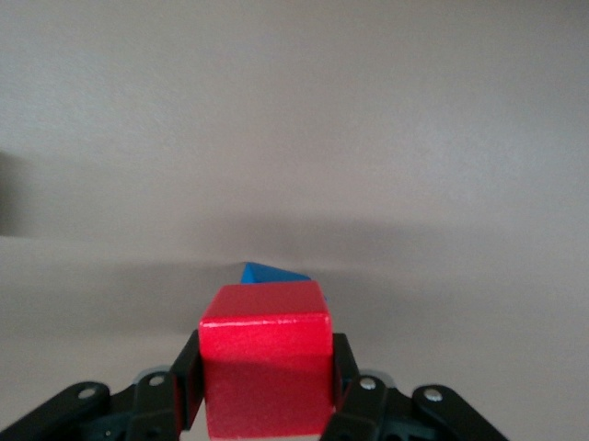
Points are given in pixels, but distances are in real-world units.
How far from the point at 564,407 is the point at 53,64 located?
0.505 meters

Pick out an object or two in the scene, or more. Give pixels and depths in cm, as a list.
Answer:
- red block [266,354]: 13.6 cm

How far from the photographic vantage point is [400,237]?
281mm

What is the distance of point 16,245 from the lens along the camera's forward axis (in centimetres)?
23.0

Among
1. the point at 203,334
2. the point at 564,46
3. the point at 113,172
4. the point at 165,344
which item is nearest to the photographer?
the point at 203,334

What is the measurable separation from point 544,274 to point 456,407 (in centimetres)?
27.3

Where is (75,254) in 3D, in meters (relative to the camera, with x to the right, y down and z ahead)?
(-0.149, 0.022, 0.238)

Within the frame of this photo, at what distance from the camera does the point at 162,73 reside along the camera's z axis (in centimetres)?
23.3

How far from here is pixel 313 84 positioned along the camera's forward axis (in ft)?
0.828

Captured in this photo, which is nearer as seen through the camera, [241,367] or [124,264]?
[241,367]

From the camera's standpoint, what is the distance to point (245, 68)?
0.242 meters

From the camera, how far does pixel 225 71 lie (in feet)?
0.787

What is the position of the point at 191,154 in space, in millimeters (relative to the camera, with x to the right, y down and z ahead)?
(-72, -46, 243)

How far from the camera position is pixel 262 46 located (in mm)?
242

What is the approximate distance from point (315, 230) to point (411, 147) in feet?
0.321

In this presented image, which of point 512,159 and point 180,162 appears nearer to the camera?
point 180,162

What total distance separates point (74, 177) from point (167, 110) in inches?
2.94

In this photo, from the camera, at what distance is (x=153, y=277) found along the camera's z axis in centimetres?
24.9
